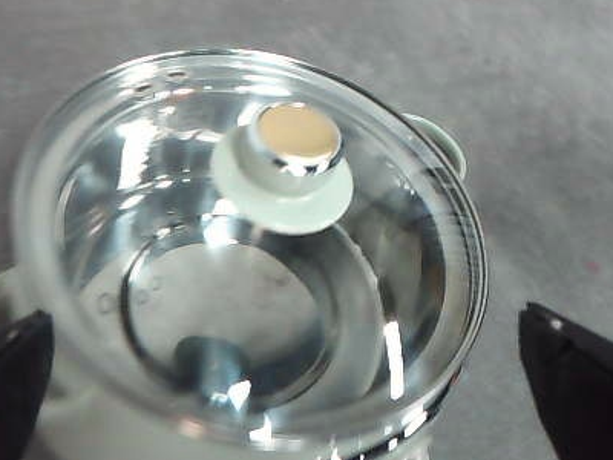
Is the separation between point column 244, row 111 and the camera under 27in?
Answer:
Yep.
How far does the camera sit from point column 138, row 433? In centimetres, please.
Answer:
Around 29.2cm.
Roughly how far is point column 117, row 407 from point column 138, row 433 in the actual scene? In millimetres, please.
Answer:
Around 16mm.
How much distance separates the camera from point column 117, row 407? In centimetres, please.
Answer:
Around 28.6cm.
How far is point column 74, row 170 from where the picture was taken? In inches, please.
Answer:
Around 13.9in.
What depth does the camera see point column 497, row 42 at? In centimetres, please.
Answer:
Around 76.3cm.
